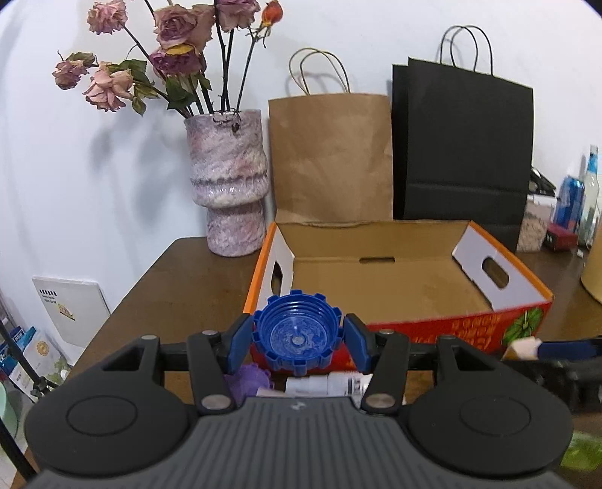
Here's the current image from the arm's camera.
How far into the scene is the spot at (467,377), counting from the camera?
6 cm

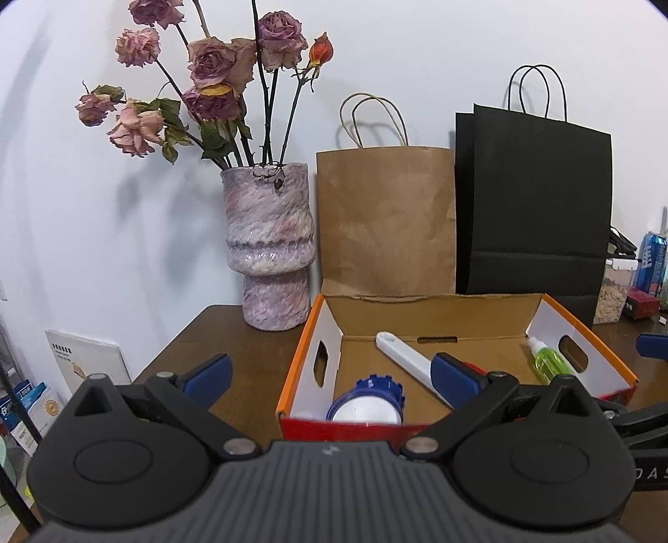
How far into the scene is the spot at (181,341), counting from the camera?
44 cm

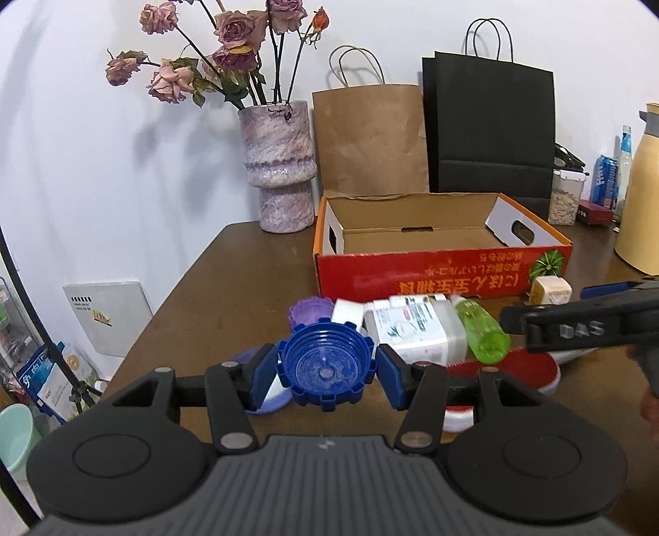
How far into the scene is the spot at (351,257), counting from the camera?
32 cm

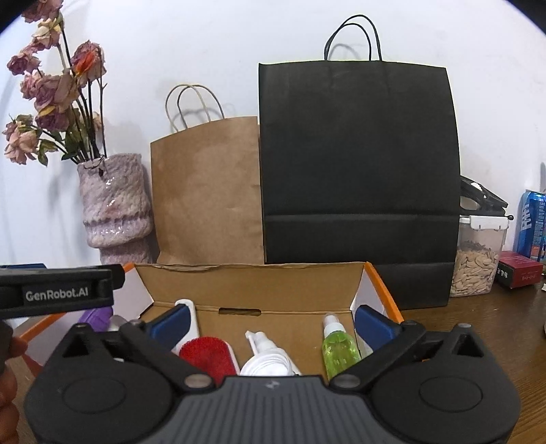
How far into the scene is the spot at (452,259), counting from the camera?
28 cm

